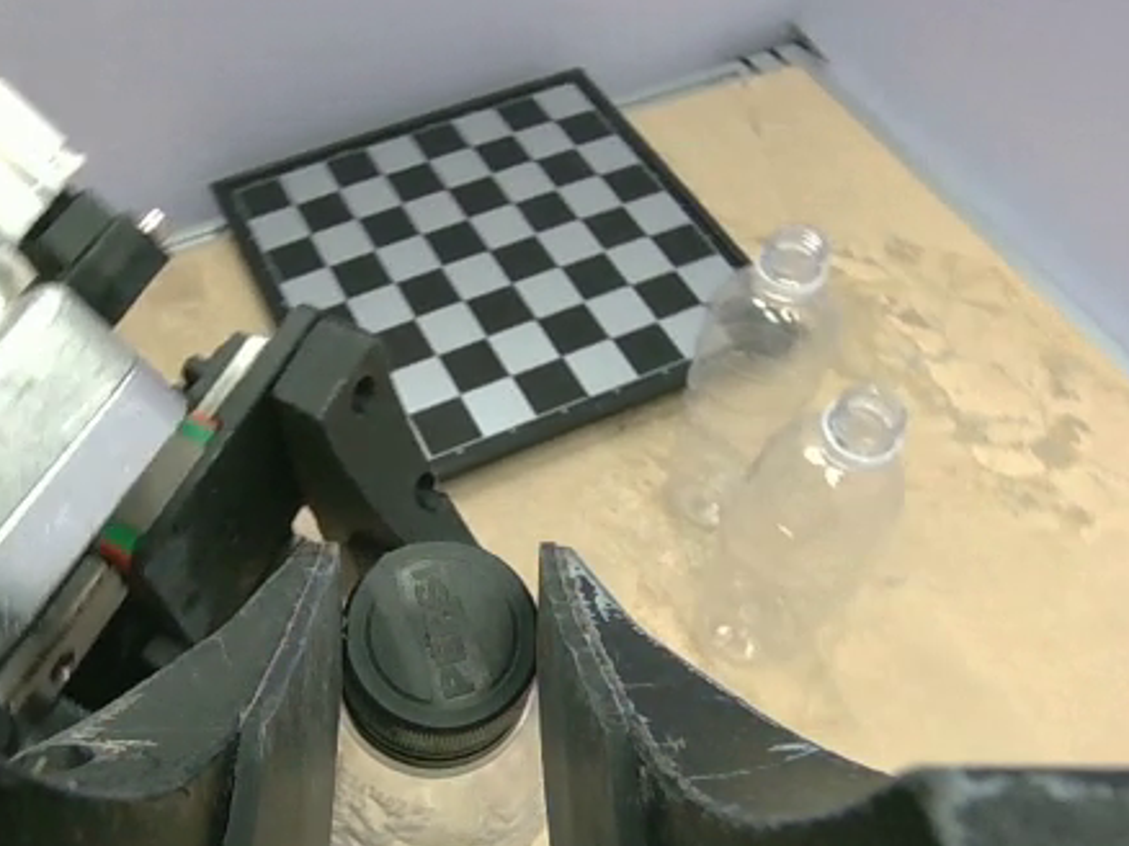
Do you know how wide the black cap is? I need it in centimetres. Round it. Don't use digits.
Two centimetres
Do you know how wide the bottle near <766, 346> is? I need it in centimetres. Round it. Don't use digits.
Six centimetres
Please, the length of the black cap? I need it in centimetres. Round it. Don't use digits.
Three centimetres
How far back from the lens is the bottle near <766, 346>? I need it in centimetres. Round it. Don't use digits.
Forty-eight centimetres
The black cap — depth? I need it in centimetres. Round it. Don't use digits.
Thirteen centimetres
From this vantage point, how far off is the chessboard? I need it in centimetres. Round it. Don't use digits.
Seventy centimetres
